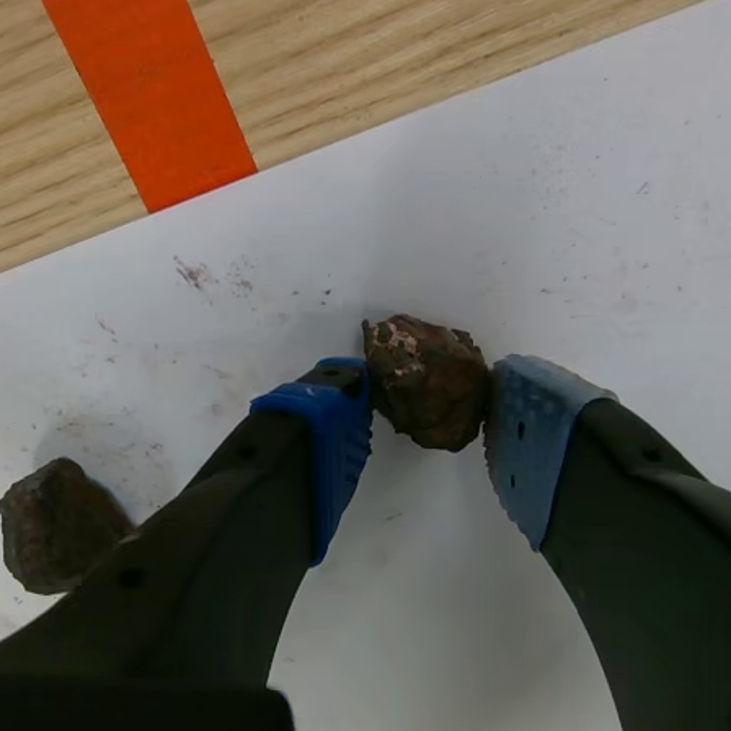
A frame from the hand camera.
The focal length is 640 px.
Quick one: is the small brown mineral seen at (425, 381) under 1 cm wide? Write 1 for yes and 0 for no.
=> 0
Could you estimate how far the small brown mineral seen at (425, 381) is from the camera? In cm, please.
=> It's about 12.6 cm away.
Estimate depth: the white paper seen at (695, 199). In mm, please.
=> Around 107 mm.
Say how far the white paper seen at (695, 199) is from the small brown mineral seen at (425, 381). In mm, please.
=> ~57 mm
